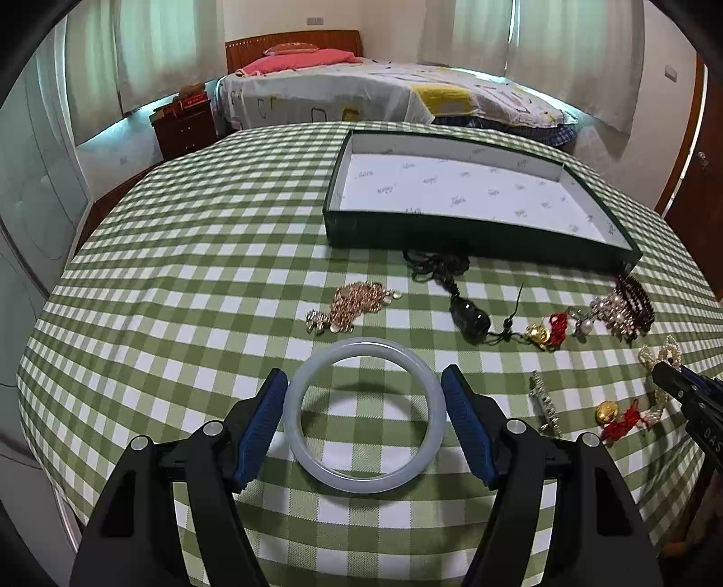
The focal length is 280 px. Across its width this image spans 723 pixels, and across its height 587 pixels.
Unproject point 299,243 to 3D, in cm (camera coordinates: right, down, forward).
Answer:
(-5.4, -4.8, 21.9)

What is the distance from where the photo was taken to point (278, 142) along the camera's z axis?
1.273 feet

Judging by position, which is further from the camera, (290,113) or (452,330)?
(290,113)

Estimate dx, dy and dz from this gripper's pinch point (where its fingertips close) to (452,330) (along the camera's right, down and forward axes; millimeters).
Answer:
(55, -17, 38)

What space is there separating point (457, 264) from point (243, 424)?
17.6 cm

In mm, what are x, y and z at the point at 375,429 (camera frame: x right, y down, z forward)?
(5, 65, 131)

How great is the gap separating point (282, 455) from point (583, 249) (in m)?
0.277

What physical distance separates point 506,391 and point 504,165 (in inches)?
13.12

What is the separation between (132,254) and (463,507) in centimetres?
36.1

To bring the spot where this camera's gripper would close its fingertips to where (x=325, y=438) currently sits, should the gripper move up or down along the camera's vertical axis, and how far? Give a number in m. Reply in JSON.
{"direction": "down", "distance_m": 0.034}

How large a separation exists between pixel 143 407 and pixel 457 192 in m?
0.342

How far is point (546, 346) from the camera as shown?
6.24 inches

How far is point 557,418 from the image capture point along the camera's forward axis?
121 mm

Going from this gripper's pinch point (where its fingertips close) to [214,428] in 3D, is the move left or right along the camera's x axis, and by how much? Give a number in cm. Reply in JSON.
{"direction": "left", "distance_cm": 4.5}

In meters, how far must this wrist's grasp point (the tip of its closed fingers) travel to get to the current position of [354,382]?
0.020

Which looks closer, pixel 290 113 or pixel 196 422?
pixel 196 422

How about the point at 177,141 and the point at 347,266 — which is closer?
the point at 347,266

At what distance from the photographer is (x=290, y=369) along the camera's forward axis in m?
0.151

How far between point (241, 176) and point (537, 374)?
37.6 centimetres

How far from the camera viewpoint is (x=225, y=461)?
60 millimetres

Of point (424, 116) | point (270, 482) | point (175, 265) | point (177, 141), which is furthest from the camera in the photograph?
point (177, 141)

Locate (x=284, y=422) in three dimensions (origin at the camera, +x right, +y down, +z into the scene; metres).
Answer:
(-0.035, 0.052, 0.109)

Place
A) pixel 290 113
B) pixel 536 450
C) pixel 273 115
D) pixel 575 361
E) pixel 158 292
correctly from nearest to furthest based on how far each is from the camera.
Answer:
pixel 536 450 < pixel 575 361 < pixel 158 292 < pixel 290 113 < pixel 273 115

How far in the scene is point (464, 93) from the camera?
1.842ft

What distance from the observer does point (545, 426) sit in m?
0.123

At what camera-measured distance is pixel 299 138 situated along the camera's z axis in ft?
1.289

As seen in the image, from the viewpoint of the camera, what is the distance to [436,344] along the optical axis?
0.162 metres
